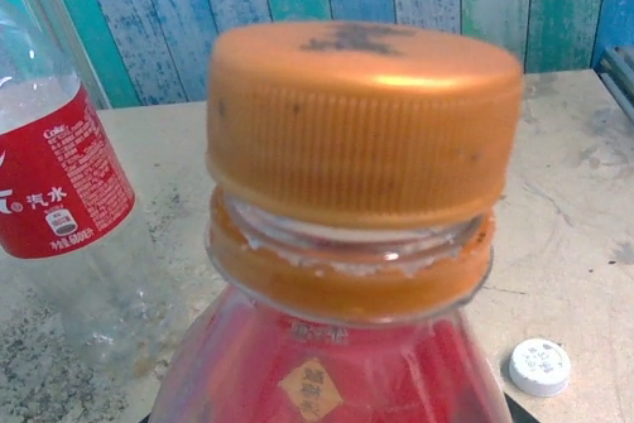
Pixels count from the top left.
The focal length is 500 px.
**How about the white cap, does it exceed 7 centimeters across?**
No

**Measure how far the small bottle located at (15, 125) and the red label located at (46, 182) are from each other. In cm, please.**
2.7 centimeters

**How far is the red label located at (46, 182) from me, looking through this camera? In cm, please.**
21.7 centimeters

**Which of the two, the small bottle located at (15, 125) or the white cap, is further from the camera?**
The white cap

